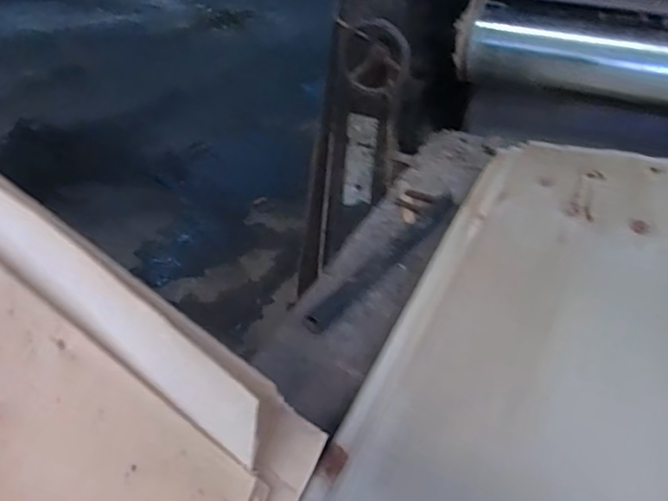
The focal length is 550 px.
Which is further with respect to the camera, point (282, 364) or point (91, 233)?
point (91, 233)

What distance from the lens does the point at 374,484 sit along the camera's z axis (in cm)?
59.8

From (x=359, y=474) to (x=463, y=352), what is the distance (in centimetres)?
22.9

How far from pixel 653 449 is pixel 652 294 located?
0.284 meters

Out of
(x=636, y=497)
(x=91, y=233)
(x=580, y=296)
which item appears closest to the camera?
(x=636, y=497)

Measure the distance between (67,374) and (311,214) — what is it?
4.215 feet

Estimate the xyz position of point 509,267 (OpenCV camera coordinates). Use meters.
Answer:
(0.282, 0.027, 0.887)

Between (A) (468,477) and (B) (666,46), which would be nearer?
(A) (468,477)

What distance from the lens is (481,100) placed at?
1488 mm

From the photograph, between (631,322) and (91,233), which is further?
(91,233)

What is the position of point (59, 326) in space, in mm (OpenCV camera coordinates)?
(-152, 42, 307)

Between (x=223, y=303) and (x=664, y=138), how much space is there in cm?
143.7

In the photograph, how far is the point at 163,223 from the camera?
2.416 meters

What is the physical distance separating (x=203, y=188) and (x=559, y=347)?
2.158 m

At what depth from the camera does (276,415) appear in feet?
0.861

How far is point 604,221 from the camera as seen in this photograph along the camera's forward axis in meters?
0.985

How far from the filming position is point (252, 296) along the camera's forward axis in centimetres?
199.6

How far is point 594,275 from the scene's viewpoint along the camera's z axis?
0.865m

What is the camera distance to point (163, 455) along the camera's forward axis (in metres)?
0.273

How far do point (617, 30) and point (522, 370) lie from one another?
2.694ft

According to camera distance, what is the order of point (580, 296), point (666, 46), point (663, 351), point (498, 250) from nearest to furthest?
point (663, 351), point (580, 296), point (498, 250), point (666, 46)

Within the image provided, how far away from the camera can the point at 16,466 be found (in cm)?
32.6

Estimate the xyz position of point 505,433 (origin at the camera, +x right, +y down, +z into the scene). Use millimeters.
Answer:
(202, 214, 649)
